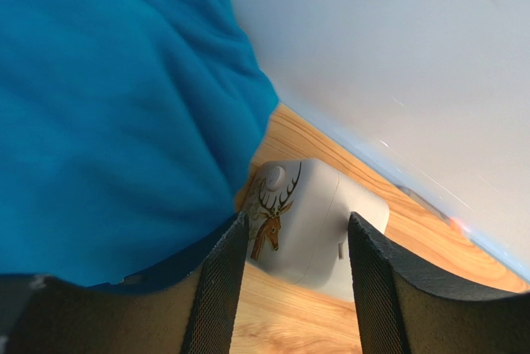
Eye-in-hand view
1. What's the left-right separation from the fingertips to the teal-blue cloth at (103,131)?
(A) left: 6 centimeters (B) right: 6 centimeters
A
2. How far away does the teal-blue cloth at (103,131) sit from the point where this was shot?
(A) 10 centimeters (B) 18 centimeters
A
